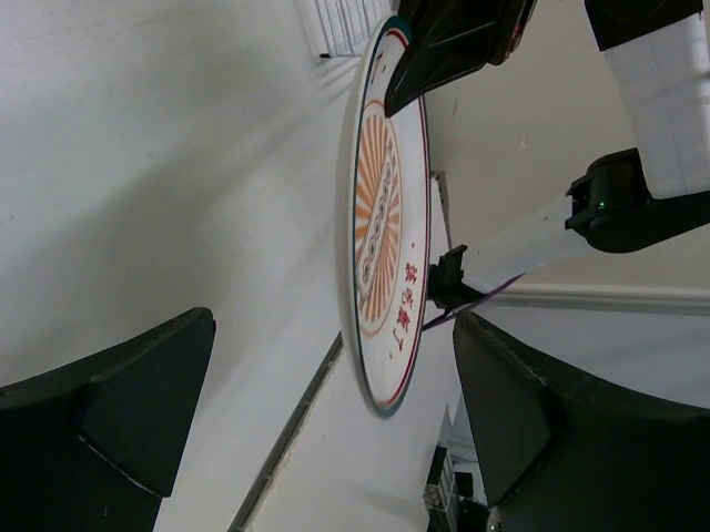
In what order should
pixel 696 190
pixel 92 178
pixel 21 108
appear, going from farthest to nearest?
pixel 696 190 → pixel 92 178 → pixel 21 108

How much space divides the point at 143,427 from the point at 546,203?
37.18 inches

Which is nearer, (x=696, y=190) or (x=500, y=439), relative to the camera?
(x=500, y=439)

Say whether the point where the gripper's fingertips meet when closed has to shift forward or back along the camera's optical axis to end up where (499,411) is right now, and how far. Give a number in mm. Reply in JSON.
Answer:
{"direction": "back", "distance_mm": 47}

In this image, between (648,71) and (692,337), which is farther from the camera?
(692,337)

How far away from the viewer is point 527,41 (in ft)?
2.443

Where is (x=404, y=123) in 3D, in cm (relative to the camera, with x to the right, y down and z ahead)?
(3.1, -8.0, 23.7)

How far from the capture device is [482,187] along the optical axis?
3.102 ft

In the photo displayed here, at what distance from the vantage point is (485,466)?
0.113m

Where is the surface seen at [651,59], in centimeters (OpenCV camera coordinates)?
(21.5, -14.9, 30.3)

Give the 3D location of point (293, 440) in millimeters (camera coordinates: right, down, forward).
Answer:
(-58, 186, 475)

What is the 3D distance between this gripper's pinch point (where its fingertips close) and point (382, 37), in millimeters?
111

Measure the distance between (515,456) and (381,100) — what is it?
16.3 cm

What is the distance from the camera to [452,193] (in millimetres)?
983

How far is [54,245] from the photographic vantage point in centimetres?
25.6

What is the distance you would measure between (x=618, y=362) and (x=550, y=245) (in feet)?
2.338

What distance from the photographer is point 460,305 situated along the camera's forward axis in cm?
68.0

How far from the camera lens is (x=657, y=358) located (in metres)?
0.989

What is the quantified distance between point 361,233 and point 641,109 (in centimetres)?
29.9

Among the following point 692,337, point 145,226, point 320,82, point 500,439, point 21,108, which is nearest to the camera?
point 500,439

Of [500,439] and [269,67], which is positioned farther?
[269,67]

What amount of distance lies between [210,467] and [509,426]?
34.1 cm

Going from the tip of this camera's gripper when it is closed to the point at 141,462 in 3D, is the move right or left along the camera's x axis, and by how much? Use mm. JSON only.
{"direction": "left", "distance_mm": 42}

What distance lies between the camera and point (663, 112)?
1.103ft

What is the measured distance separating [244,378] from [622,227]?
40.0 centimetres

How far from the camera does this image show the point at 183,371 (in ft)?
0.408

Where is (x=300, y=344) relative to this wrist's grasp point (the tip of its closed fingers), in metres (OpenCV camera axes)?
(-0.047, 0.066, 0.340)
